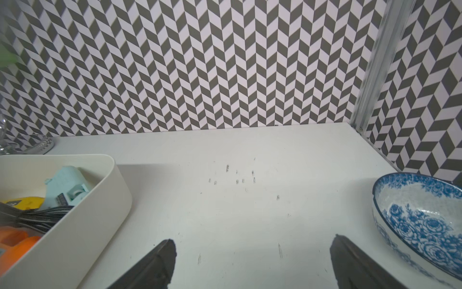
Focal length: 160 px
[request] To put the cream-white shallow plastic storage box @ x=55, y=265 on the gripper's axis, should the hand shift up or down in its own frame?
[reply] down
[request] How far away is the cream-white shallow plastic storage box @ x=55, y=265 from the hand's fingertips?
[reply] 192mm
